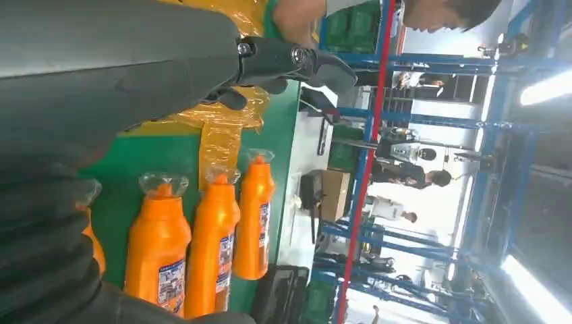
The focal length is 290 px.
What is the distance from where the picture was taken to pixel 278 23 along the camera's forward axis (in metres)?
0.640

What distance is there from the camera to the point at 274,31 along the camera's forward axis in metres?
0.665

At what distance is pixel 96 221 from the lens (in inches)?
12.83

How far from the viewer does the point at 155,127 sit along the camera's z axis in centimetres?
38.6
